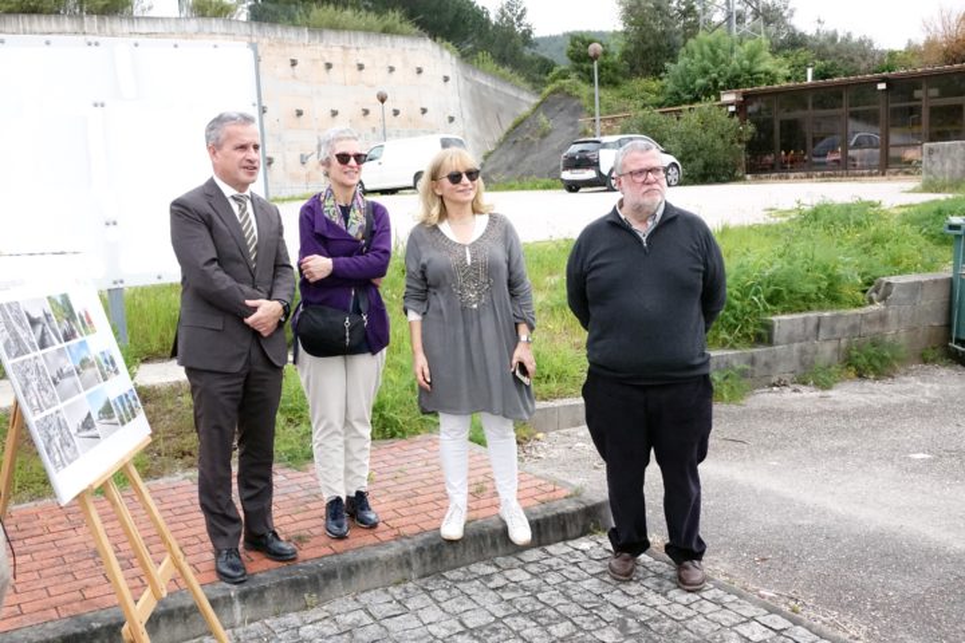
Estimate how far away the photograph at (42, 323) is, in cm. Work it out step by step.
Opposite edges: (33, 297), (52, 347)
Actual size ≈ 13.4 cm
Size in pixels = √((52 − 33)² + (347 − 297)²) = 53 px
Focal length ≈ 970 px
Depth = focal length × actual size / size in pixels = 970 × 13.4 / 53 = 245.2 cm
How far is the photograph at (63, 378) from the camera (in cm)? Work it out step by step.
Opposite edges: (53, 349), (72, 397)
Actual size ≈ 13.3 cm
Size in pixels = √((72 − 53)² + (397 − 349)²) = 52 px
Depth = focal length × actual size / size in pixels = 970 × 13.3 / 52 = 248.1 cm
